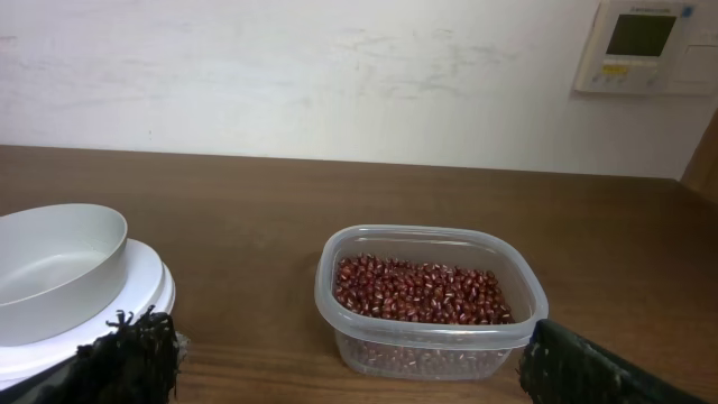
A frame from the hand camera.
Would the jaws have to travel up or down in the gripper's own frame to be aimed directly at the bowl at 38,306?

down

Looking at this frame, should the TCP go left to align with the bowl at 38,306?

yes

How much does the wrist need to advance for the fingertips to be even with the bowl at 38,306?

around 3.9 in

